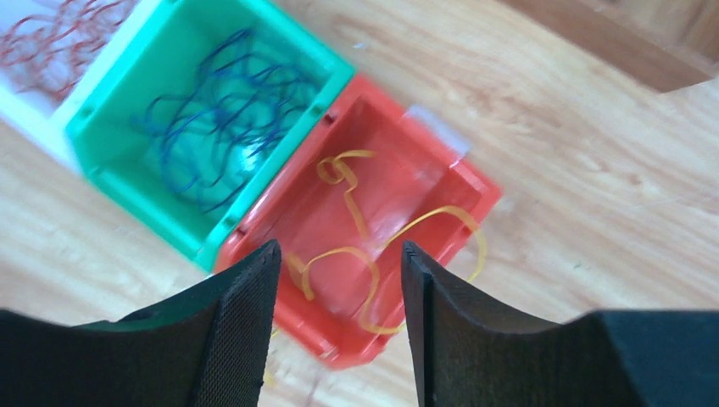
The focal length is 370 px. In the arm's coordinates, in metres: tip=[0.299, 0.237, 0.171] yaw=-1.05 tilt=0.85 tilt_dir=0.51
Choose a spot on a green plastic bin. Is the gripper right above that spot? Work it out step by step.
Green plastic bin: pixel (188, 25)
Where the gripper would land: (348, 222)
Error right in the image ≈ -0.105 m
Error up in the image ≈ 0.134 m
Image right, in the arm's axes = (cos(yaw), sin(yaw)) = (cos(-1.05), sin(-1.05)) = (0.498, -0.867)
Image up, in the arm's axes = (-sin(yaw), cos(yaw)) = (0.867, 0.498)
Move = error right * image right + error up * image up = -0.105 * (0.498, -0.867) + 0.134 * (0.867, 0.498) = (0.064, 0.158) m
New position = tip + move = (0.299, 0.237) + (0.064, 0.158) = (0.363, 0.395) m
Length of the move = sqrt(0.064^2 + 0.158^2) = 0.170 m
Lined up (within 0.02 m)? 0.170 >= 0.02, so no
